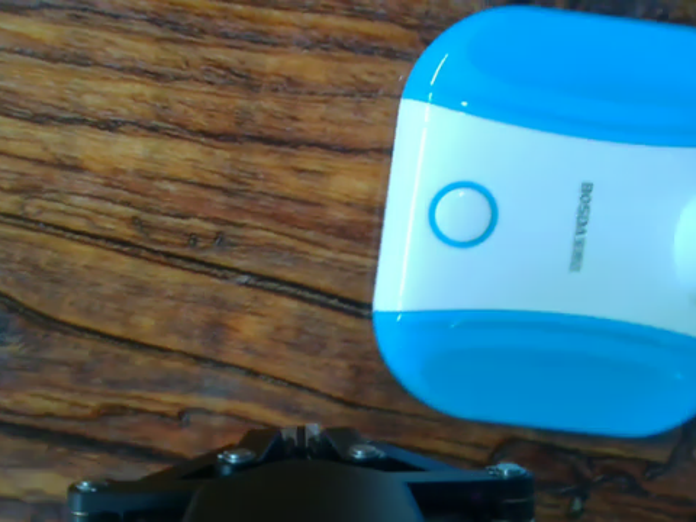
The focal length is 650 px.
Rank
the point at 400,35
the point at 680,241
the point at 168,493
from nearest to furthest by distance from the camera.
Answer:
the point at 168,493, the point at 680,241, the point at 400,35

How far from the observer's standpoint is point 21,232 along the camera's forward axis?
0.291 meters

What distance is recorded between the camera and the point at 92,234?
0.959 ft

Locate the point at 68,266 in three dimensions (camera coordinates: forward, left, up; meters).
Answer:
(0.293, 0.127, -0.002)

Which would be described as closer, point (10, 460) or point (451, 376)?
point (451, 376)

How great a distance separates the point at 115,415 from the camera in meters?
0.301

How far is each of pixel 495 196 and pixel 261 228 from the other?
103 millimetres

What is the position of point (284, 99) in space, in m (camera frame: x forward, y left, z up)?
(0.288, 0.028, 0.072)

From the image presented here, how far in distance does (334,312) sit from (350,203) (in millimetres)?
49

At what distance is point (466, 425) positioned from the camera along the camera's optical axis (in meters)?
0.301

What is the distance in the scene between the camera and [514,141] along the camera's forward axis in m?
0.258

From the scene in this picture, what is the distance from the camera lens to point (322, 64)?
0.286m

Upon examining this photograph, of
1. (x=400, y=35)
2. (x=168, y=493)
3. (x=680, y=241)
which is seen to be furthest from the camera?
(x=400, y=35)

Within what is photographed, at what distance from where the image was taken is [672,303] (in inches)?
10.27

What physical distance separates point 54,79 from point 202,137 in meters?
0.070

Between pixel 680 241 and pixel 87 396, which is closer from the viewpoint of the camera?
pixel 680 241

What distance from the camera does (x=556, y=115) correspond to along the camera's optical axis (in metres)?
0.258

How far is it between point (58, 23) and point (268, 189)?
0.117 metres

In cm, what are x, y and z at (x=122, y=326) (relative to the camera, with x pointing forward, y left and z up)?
(29.7, 10.4, -3.0)

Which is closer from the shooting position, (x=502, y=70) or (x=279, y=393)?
(x=502, y=70)

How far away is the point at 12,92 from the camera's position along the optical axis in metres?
0.285

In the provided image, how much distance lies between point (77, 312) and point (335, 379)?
0.122 m

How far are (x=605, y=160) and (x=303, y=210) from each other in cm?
12.4
